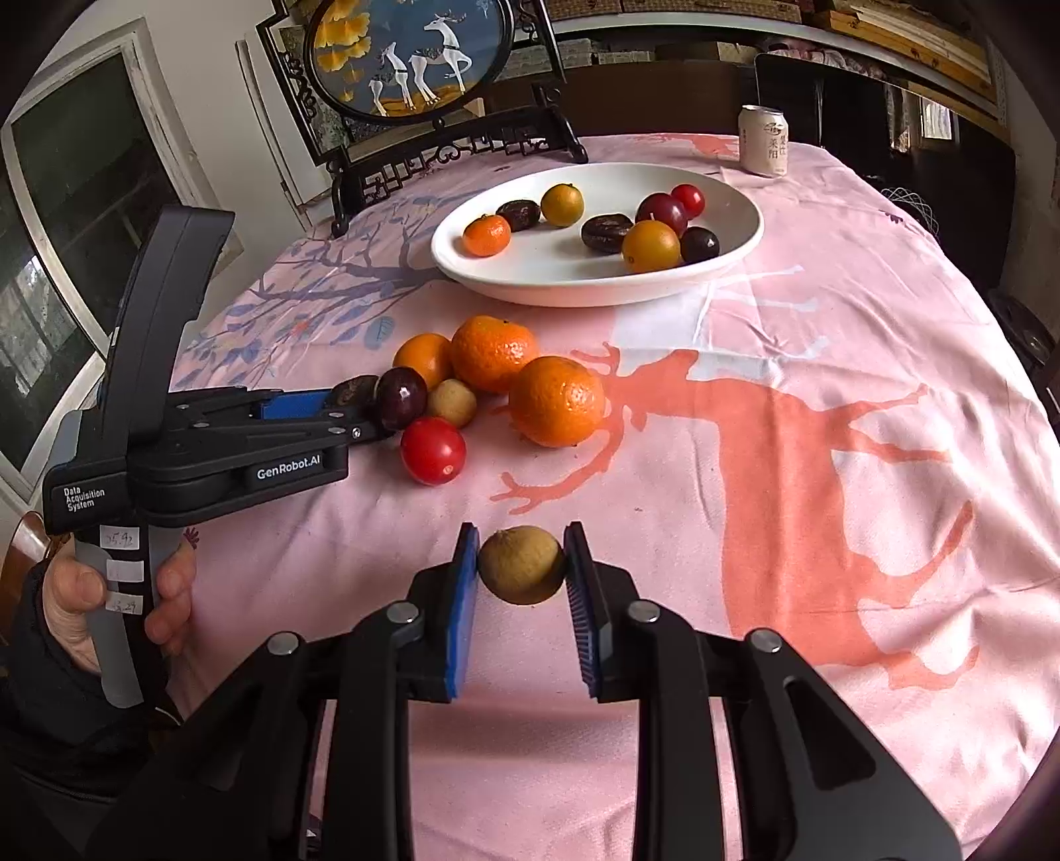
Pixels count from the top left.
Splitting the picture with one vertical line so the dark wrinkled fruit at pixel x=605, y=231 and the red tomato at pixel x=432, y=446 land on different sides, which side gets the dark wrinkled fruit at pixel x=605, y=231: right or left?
Right.
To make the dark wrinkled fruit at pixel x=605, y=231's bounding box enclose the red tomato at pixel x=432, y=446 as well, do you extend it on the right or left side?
Left.
